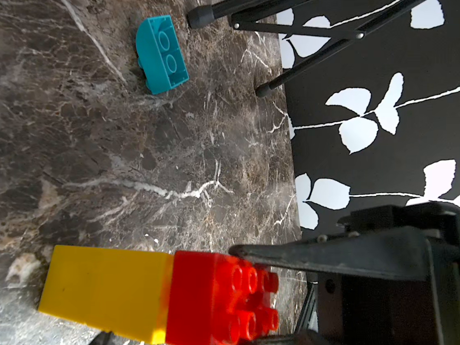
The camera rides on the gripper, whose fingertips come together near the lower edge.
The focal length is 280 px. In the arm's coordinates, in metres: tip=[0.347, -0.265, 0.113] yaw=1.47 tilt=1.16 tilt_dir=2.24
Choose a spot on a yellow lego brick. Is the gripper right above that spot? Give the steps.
Yellow lego brick: at (106, 287)
Spot straight below the gripper: (177, 337)
Offset right in the picture ~ -0.003 m
Offset up in the picture ~ 0.015 m
Picture right, in the arm's axes = (cos(yaw), sin(yaw)) = (cos(1.47), sin(1.47)) = (0.101, 0.995)
Picture up, in the arm's axes = (-sin(yaw), cos(yaw)) = (-0.995, 0.101)
Move = offset right * picture right + offset up * picture up = -0.003 * (0.101, 0.995) + 0.015 * (-0.995, 0.101) = (-0.015, -0.001) m
Target = tip + move = (0.347, -0.265) + (-0.015, -0.001) = (0.332, -0.266) m
Distance to move = sqrt((-0.015)**2 + (-0.001)**2) = 0.015 m
Lined up (within 0.02 m)? 0.015 < 0.02, so yes
